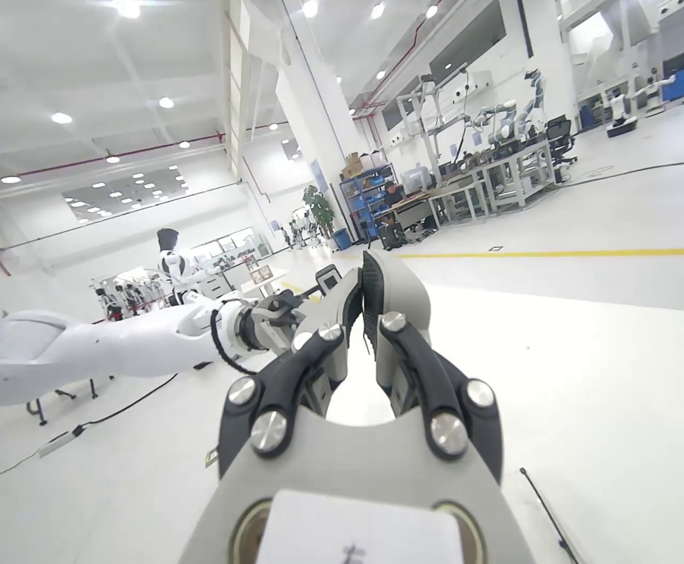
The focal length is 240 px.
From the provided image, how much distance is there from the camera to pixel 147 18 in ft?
12.220

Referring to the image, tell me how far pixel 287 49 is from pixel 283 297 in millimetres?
5575

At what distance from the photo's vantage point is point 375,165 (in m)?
4.620

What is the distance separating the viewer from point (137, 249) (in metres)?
6.153

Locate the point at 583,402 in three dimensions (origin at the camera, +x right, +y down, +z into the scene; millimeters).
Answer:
(299, 188, 323)

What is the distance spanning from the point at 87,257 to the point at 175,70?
4691 mm

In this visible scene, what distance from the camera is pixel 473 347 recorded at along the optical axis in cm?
49.1

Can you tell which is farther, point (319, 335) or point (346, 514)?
point (319, 335)

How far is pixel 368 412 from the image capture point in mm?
442

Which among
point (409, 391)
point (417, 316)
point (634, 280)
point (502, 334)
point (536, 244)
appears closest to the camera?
point (409, 391)

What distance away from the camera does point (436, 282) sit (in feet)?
7.940

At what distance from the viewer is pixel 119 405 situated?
2.541 meters

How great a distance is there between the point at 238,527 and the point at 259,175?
7.893 metres

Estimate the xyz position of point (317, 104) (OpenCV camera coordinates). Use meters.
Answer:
(-0.841, -2.981, 4.450)

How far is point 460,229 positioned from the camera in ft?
12.349

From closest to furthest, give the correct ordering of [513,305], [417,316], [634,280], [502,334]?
[417,316] → [502,334] → [513,305] → [634,280]

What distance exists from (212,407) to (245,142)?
7035 millimetres

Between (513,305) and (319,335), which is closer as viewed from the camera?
(319,335)

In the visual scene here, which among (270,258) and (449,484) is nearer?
(449,484)

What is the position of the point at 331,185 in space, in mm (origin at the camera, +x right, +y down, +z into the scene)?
(-609, -1542, 4688)

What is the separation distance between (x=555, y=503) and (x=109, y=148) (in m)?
8.734

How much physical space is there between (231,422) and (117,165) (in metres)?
8.749

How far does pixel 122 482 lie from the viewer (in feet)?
4.926
